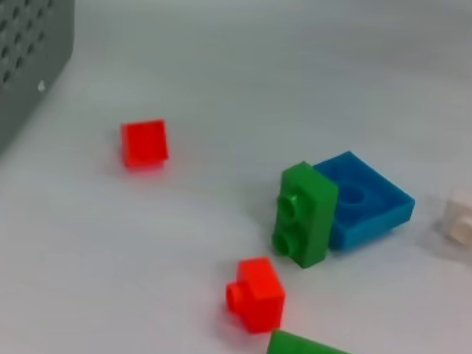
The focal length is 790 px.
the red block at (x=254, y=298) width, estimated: 18 mm
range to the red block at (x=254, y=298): 229 mm
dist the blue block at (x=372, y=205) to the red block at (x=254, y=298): 65 mm
